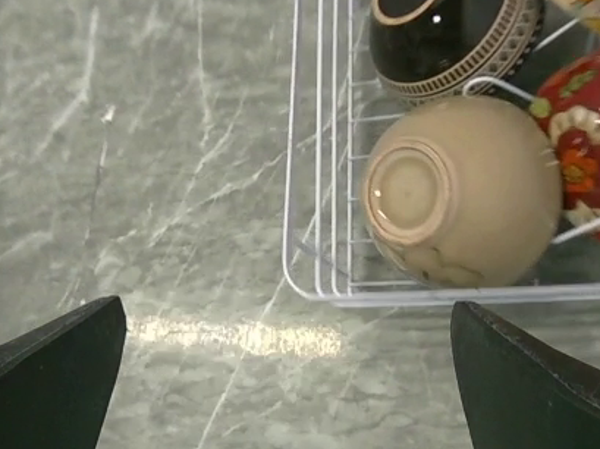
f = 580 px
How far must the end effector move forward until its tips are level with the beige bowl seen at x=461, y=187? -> 11.7 centimeters.
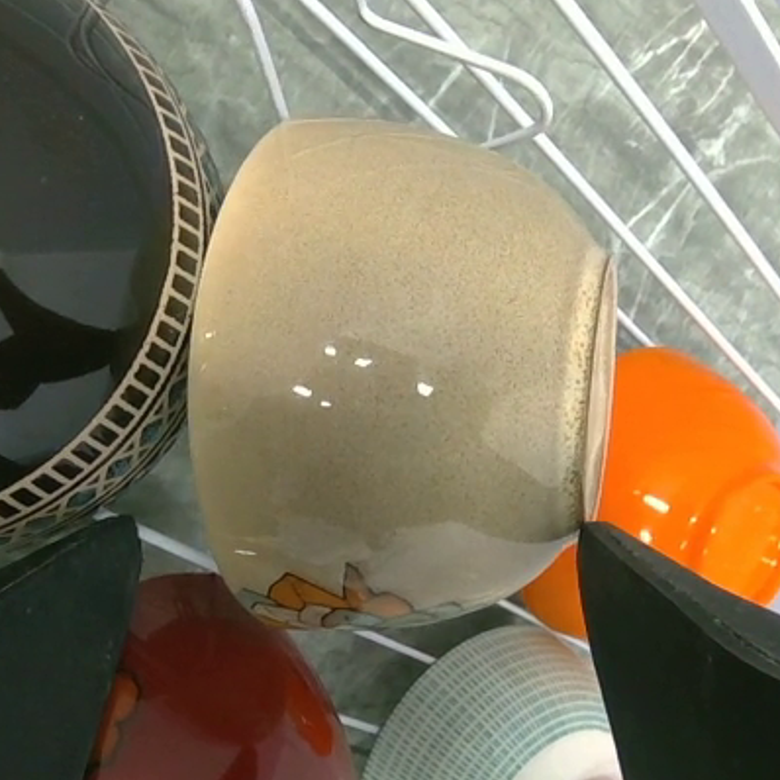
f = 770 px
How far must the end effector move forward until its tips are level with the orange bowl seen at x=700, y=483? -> 6.6 centimeters.
